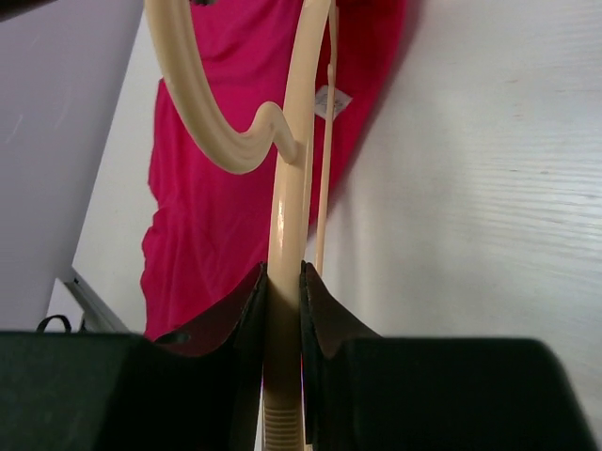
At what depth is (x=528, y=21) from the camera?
20.1 cm

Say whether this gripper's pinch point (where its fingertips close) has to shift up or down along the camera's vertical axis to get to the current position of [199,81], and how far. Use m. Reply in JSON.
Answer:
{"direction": "up", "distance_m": 0.047}

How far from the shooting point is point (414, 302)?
0.216 metres

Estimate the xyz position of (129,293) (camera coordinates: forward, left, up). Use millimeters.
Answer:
(496, 233, -85)

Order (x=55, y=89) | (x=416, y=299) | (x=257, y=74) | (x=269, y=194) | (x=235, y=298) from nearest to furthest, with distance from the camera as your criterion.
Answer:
1. (x=235, y=298)
2. (x=416, y=299)
3. (x=269, y=194)
4. (x=257, y=74)
5. (x=55, y=89)

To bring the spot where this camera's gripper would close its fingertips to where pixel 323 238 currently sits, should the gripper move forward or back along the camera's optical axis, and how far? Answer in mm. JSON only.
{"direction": "forward", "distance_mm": 121}

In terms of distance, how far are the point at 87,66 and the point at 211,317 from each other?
785 mm

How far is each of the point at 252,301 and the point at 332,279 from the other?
0.539 feet

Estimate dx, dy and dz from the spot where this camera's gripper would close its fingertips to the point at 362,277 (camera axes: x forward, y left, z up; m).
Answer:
(0.094, -0.047, -0.014)

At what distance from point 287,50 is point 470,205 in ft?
0.772

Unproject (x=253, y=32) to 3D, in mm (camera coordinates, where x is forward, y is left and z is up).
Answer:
(386, 50, 210)

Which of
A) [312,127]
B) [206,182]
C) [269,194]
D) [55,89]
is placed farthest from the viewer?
[55,89]

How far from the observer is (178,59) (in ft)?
0.228

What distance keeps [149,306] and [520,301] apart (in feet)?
1.278

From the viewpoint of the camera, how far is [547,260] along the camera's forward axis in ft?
0.569

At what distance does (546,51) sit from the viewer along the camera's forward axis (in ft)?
0.629

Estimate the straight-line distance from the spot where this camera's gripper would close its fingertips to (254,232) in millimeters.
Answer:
181

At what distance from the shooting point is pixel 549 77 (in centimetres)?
18.8

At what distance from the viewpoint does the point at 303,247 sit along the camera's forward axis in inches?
5.21

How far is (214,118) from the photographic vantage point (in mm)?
80

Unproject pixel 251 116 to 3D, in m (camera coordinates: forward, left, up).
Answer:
(0.368, 0.050, 0.114)

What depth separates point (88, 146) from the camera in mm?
717

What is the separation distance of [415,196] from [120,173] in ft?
1.764

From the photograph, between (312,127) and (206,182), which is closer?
(312,127)

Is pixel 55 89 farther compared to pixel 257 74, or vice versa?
pixel 55 89

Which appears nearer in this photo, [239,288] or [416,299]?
[239,288]

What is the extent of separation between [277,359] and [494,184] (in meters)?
0.153
